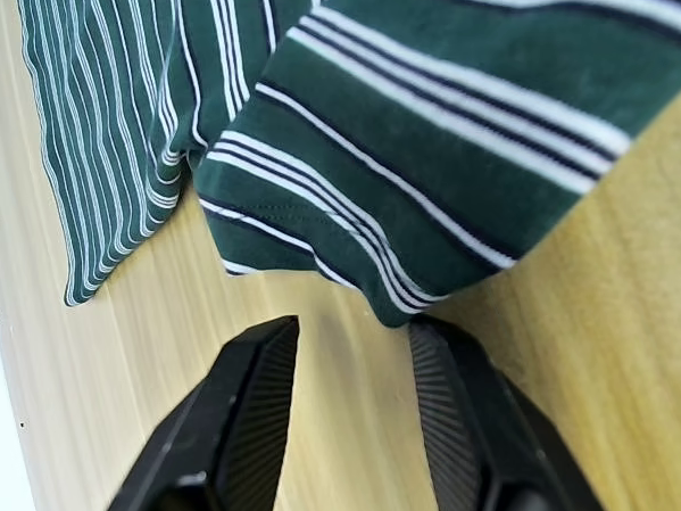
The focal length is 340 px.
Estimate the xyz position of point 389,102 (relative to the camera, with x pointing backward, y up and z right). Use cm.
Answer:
(-7.1, 3.0, 1.0)

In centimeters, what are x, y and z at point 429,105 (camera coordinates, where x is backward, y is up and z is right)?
(-6.7, 2.8, 1.7)

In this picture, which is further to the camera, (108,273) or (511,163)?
(108,273)

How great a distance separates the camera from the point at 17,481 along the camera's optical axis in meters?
0.495

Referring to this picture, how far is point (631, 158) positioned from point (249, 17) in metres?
0.105

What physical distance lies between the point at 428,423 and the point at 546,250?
4.5 cm

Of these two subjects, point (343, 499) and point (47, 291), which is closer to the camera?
point (343, 499)

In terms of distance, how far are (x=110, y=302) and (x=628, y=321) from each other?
0.856ft

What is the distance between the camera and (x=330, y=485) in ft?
0.395

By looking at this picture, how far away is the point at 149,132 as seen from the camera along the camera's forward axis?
167mm

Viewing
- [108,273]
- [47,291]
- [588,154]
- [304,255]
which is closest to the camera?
[588,154]

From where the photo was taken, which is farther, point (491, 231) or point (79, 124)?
point (79, 124)

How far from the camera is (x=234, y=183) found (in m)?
0.101

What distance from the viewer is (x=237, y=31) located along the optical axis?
0.367 ft

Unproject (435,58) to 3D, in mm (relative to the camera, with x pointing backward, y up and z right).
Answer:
(-67, 36, 18)

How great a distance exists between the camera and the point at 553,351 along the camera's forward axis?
75 mm

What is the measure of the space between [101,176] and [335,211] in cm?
18.4

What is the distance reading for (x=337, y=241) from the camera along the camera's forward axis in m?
0.095

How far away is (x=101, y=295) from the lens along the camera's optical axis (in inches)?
9.20

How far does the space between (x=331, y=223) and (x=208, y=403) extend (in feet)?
0.173

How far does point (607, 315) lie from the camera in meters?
0.069

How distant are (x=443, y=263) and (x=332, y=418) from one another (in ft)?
0.252

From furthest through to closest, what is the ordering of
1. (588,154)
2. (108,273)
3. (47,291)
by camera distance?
(47,291) → (108,273) → (588,154)
